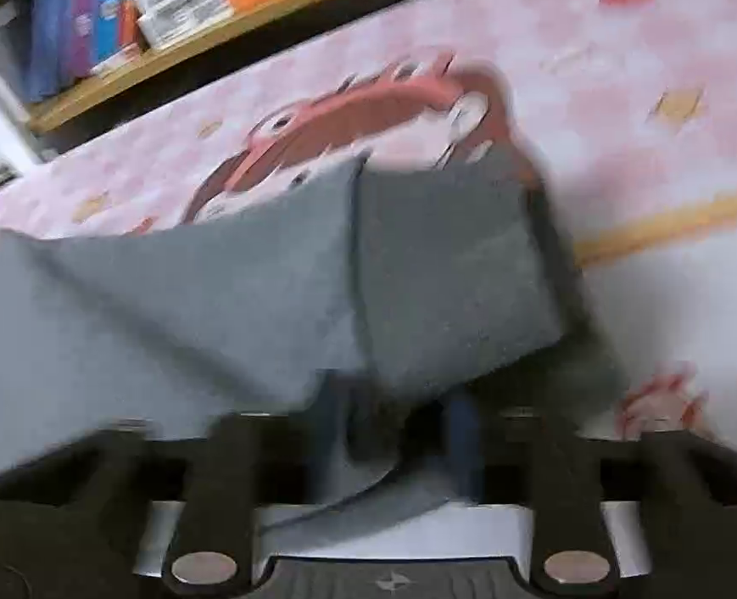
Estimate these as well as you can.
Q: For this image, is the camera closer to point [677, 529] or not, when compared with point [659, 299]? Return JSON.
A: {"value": true}
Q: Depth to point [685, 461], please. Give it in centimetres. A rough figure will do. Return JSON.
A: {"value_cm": 8}
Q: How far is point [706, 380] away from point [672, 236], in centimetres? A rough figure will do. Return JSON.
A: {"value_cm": 6}
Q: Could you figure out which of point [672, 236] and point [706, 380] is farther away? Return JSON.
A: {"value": "point [672, 236]"}
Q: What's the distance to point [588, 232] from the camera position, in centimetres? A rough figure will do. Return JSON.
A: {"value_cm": 21}
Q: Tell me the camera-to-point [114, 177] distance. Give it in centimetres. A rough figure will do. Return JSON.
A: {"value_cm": 47}
